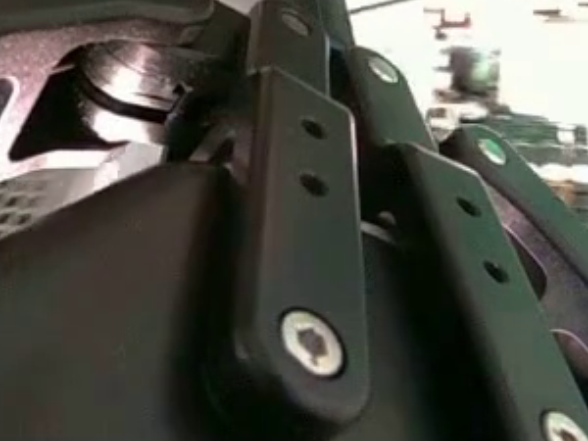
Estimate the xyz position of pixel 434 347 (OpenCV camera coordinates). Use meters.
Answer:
(0.015, 0.014, 0.090)

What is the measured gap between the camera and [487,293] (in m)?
0.090

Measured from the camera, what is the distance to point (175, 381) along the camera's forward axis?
0.227 feet

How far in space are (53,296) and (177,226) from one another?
0.70 inches

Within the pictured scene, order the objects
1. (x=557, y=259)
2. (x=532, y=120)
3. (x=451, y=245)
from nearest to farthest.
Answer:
(x=451, y=245)
(x=557, y=259)
(x=532, y=120)

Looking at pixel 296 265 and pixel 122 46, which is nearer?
pixel 296 265

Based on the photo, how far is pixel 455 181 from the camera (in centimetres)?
10.8

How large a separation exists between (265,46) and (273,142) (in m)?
0.030

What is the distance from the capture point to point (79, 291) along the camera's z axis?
0.234ft

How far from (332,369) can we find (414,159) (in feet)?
0.148

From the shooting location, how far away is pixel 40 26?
0.305 feet

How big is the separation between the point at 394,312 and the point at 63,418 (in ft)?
0.139

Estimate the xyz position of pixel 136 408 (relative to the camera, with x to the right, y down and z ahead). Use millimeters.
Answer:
(-13, 16, 66)

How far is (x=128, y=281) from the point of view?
0.075 meters

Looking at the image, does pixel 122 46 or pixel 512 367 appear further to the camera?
pixel 122 46

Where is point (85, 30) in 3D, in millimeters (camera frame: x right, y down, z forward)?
(-28, -25, 100)

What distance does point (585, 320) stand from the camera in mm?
113

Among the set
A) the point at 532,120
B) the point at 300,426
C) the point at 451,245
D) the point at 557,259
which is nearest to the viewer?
the point at 300,426

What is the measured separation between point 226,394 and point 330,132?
0.140 ft

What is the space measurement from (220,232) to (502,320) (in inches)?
1.25

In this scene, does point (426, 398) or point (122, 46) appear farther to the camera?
point (122, 46)

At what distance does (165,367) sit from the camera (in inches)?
2.75

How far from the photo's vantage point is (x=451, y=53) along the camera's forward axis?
0.189m
